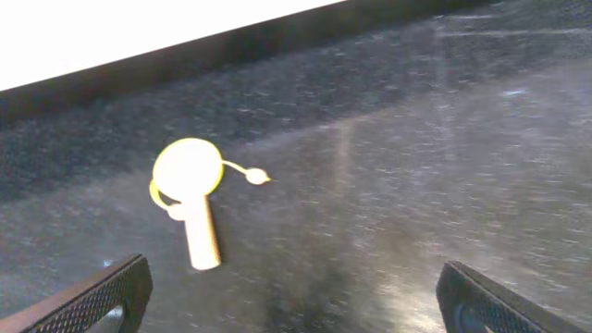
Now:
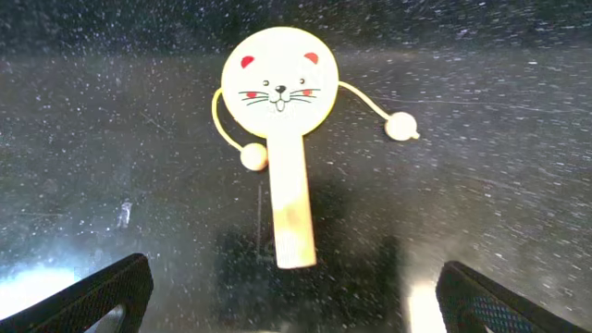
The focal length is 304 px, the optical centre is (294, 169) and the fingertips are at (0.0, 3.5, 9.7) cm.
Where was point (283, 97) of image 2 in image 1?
[189, 175]
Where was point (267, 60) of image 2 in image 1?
[179, 157]
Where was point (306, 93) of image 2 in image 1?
[202, 171]
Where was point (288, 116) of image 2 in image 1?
[192, 184]
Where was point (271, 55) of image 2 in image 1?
[181, 154]
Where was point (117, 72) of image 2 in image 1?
[99, 186]
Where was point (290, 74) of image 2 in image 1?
[192, 162]
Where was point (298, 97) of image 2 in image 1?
[197, 173]
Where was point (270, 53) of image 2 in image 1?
[180, 153]
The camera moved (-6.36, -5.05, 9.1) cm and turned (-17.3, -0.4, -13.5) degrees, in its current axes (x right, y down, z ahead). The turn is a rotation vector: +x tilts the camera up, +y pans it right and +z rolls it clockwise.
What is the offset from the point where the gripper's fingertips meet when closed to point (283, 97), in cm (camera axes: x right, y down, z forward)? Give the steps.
Same point in image 1: (189, 175)
Lens distortion: small
Without the rotation = (189, 175) rotated by (17.3, 0.4, 13.5) degrees = (199, 55)
Disparity in x = 199 − 283 = -84 px
Pixels from centre = 199 − 294 = -95 px
Depth = (focal length × move right − pixels from centre × move ahead) / disparity = (304 × (-6.36) − (-95) × 9.1) / (-84) = (-1933.44 − (-864.5)) / (-84) = -1068.94 / (-84) = 12.7 cm
Right of the camera = (x − centre x) × depth / focal length = (283 − 294) × 12.7 / 304 = -0.5 cm
Down from the camera = (y − centre y) × depth / focal length = (97 − 169) × 12.7 / 304 = -3.0 cm
From the fingertips = (right, down, depth) − fingertips = (-0.5, -3.0, 12.7) − (0.0, 3.5, 9.7) = (-0.5, -6.5, 3.0) cm
Between the fingers? no
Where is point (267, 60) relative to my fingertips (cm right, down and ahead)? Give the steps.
Same point in image 1: (179, 157)
Lens distortion: small
Without the rotation = (179, 157) rotated by (17.3, 0.4, 13.5) degrees = (191, 33)
Disparity in x = 191 − 267 = -76 px
Pixels from centre = 191 − 294 = -103 px
Depth = (focal length × move right − pixels from centre × move ahead) / disparity = (304 × (-6.36) − (-103) × 9.1) / (-76) = (-1933.44 − (-937.3)) / (-76) = -996.14 / (-76) = 13.1 cm
Right of the camera = (x − centre x) × depth / focal length = (267 − 294) × 13.1 / 304 = -1.2 cm
Down from the camera = (y − centre y) × depth / focal length = (60 − 169) × 13.1 / 304 = -4.7 cm
From the fingertips = (right, down, depth) − fingertips = (-1.2, -4.7, 13.1) − (0.0, 3.5, 9.7) = (-1.2, -8.2, 3.4) cm
Between the fingers? no
